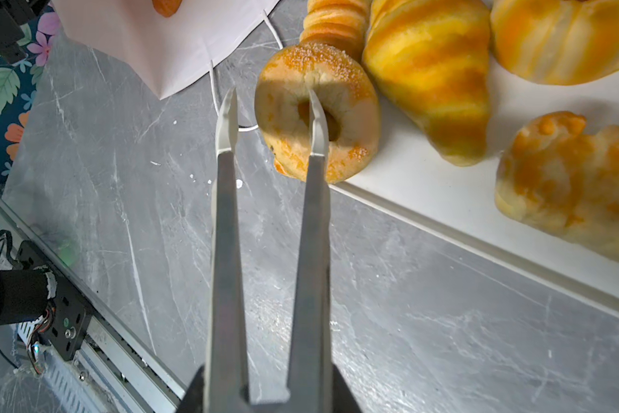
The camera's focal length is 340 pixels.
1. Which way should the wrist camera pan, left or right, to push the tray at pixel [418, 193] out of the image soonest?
left
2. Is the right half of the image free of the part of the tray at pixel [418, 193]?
no
